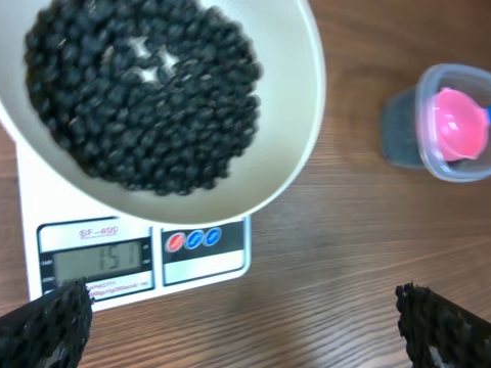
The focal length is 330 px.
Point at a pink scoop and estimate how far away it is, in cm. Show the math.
Pixel: (459, 116)
Endpoints: (459, 91), (465, 158)
Apparent span = √((465 - 459)² + (158 - 91)²) = 67 px
True span ≈ 7.1 cm
Distance = focal length · true span / apparent span = 330 · 7.1 / 67 = 35.0 cm
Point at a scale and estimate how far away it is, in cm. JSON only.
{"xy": [143, 261], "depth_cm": 22.7}
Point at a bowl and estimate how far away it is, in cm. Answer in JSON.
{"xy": [279, 27], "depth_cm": 20.8}
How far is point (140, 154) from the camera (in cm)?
18.6
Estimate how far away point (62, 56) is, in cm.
16.8
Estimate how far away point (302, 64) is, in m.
0.21
